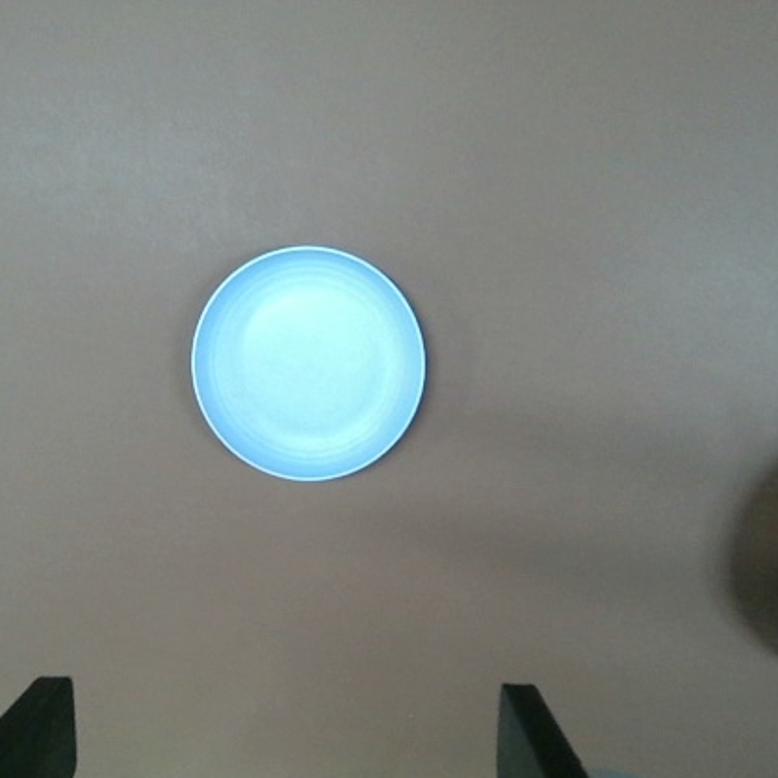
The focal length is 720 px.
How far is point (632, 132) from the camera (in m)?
0.59
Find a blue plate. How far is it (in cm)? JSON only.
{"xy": [309, 363], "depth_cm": 63.4}
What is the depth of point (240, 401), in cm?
64.3
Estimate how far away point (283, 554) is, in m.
0.68
